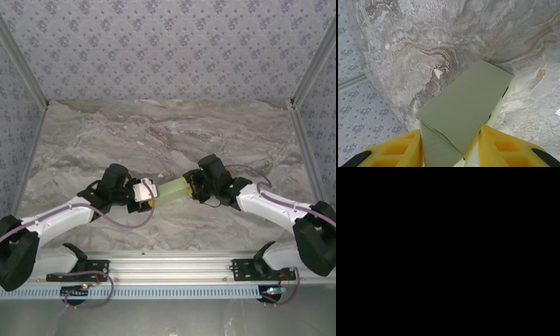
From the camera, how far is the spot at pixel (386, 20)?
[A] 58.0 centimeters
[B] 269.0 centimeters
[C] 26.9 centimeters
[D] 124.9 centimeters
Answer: [C]
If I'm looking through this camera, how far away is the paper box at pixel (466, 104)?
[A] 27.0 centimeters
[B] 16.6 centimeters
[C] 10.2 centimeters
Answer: [C]
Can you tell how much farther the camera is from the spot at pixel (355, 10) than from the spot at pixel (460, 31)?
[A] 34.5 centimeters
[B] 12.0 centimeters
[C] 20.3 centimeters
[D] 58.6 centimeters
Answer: [C]
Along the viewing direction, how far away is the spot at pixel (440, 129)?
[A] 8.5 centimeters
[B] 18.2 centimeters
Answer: [A]
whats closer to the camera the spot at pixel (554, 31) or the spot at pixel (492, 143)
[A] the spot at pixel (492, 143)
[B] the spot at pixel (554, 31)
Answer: [A]
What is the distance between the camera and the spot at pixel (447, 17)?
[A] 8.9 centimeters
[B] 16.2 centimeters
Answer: [B]
